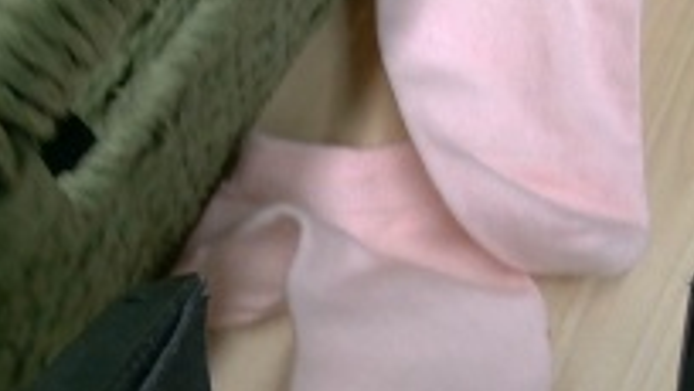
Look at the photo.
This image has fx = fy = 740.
Q: Measure the point at (311, 348) to the point at (505, 120), straight line. I need it in cm.
A: 8.0 centimetres.
Q: Give the pixel coordinates of any pink socks.
A: (426, 290)
